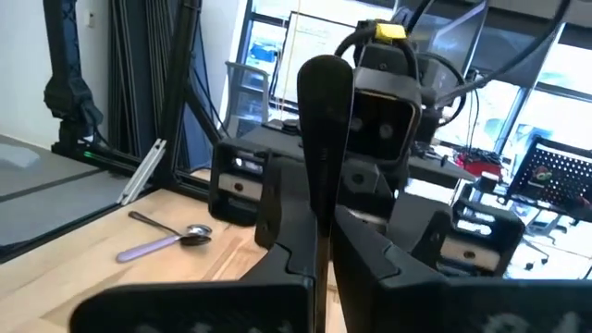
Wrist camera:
the point at <219, 18> depth estimate: 3102 millimetres
viewer distance to the point at <176, 29>: 567 millimetres
the point at <73, 192> distance from viewpoint: 553 millimetres
estimated depth of the point at <318, 41>: 3048 millimetres
